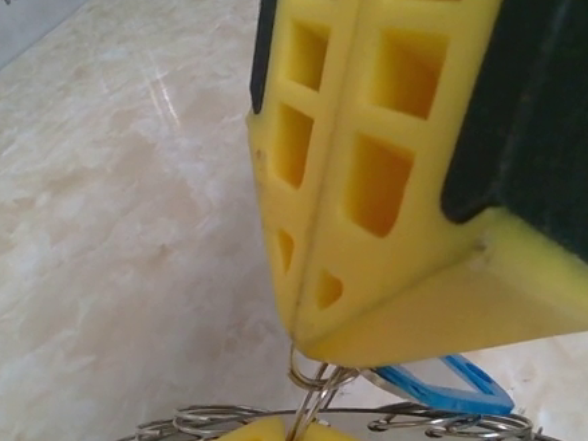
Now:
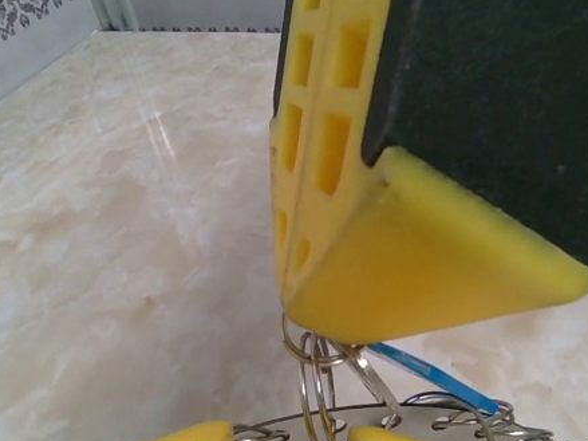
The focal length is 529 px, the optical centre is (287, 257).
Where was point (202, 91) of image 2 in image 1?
[206, 51]
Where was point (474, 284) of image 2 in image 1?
moved
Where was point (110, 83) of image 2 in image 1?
[115, 45]
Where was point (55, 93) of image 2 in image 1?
[61, 56]
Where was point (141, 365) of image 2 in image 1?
[159, 306]
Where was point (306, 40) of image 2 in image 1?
moved
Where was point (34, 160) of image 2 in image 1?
[44, 121]
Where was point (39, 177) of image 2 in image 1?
[51, 137]
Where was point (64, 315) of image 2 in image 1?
[84, 264]
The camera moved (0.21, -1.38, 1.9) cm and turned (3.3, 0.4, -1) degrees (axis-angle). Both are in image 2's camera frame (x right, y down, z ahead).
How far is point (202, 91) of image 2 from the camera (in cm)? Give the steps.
Same point in image 1: (206, 51)
Lens distortion: small
With the camera's turn undone = (206, 51) rotated by (-3.3, -0.4, 1) degrees = (207, 84)
Parallax in y = 84 − 91 = -7 px, too small to triangulate
Estimated depth ≈ 51.2 cm
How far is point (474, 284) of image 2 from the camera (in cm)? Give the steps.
Same point in image 1: it moved, so can't triangulate
Estimated depth ≈ 6.5 cm
